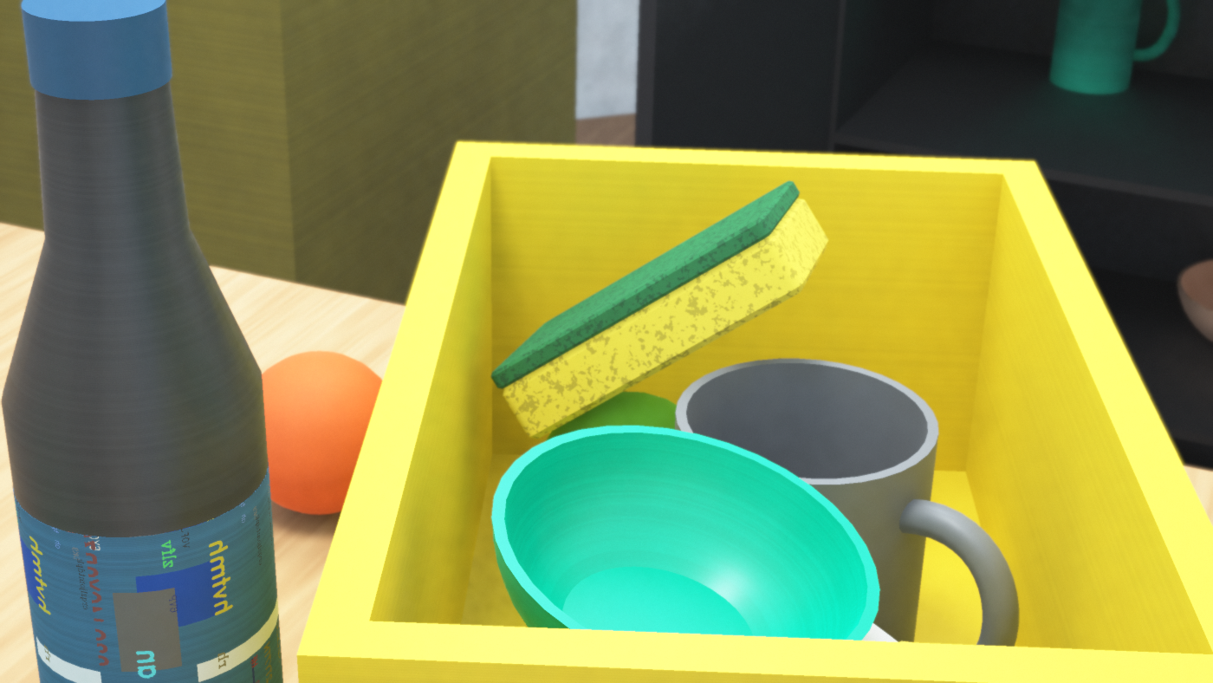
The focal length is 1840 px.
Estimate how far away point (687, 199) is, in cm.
63.2
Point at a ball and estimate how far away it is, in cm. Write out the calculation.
Pixel: (316, 427)
Endpoints: (282, 505), (330, 351)
Size in the image = sqrt((330 - 282)**2 + (505 - 351)**2) = 161 px
True size ~ 5.5 cm
Distance = focal length * true size / size in the image = 1840 * 5.5 / 161 = 62.9 cm
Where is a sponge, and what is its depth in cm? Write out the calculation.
Pixel: (663, 311)
Endpoints: (508, 403), (817, 223)
Size in the image = sqrt((817 - 508)**2 + (403 - 223)**2) = 358 px
True size ~ 11.4 cm
Distance = focal length * true size / size in the image = 1840 * 11.4 / 358 = 58.6 cm
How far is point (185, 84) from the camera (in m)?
1.48
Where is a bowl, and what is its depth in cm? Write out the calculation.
Pixel: (676, 541)
Endpoints: (492, 523), (860, 537)
Size in the image = sqrt((860 - 492)**2 + (537 - 523)**2) = 368 px
True size ~ 9.4 cm
Distance = focal length * true size / size in the image = 1840 * 9.4 / 368 = 47.0 cm
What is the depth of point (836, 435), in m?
0.57
